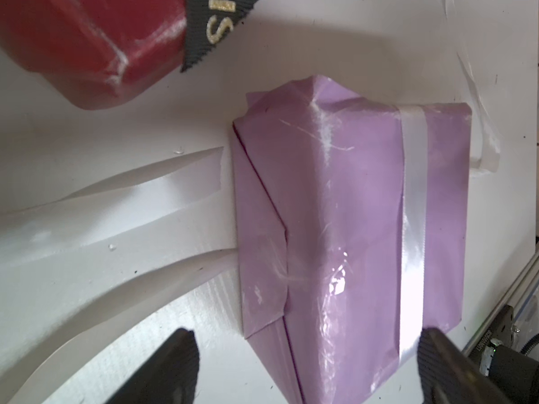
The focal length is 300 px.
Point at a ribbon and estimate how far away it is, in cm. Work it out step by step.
Location: (413, 123)
Edges: (412, 105), (413, 351)
Size in the image = √((413 - 412)² + (351 - 105)²) = 246 px
Actual size ≈ 12.8 cm
Depth = focal length × actual size / size in the image = 300 × 12.8 / 246 = 15.6 cm
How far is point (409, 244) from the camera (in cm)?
16.0
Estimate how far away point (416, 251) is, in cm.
16.4
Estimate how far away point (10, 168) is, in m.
0.117
